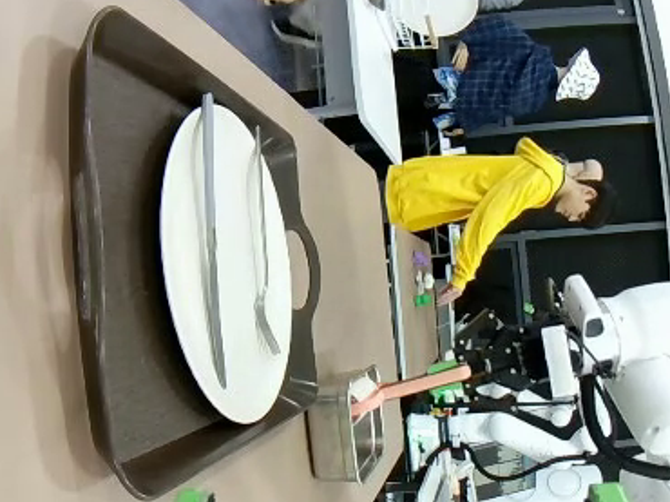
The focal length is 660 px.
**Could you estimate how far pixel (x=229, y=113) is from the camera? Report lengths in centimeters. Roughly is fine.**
55

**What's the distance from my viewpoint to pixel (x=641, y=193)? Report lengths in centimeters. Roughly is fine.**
452

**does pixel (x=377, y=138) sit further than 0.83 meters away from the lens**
Yes.

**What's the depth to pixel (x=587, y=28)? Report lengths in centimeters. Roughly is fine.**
469

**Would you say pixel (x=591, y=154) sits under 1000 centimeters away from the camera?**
Yes.

